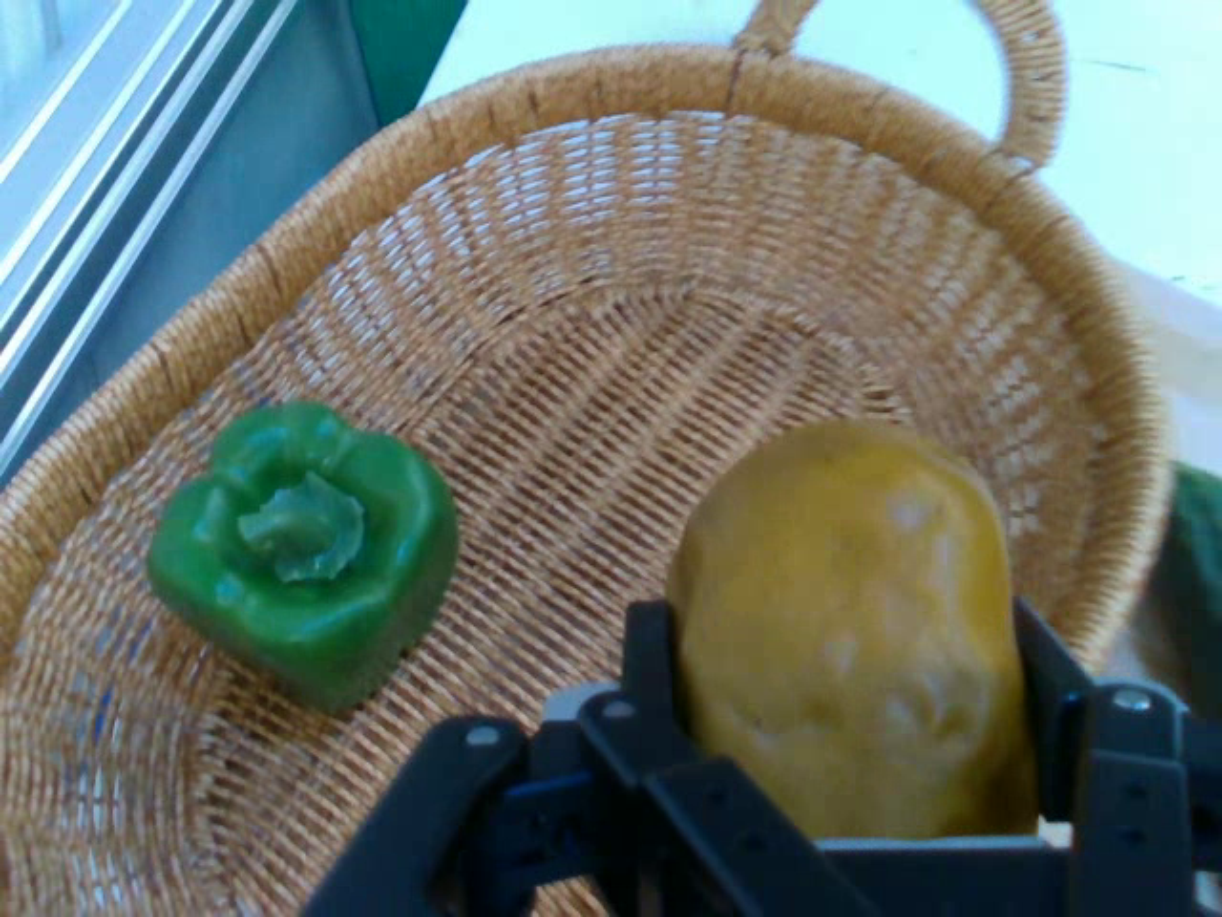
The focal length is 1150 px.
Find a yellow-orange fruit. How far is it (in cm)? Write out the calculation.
Location: (848, 650)
Edge pixels: (678, 658), (1010, 617)
Size in pixels = sqrt((1010 - 678)^2 + (658 - 617)^2) = 335 px
Real size: about 4.5 cm
Depth = focal length * real size / size in pixels = 1150 * 4.5 / 335 = 15.4 cm
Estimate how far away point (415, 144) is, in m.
0.37
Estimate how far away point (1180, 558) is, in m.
0.35
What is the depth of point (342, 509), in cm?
30.3
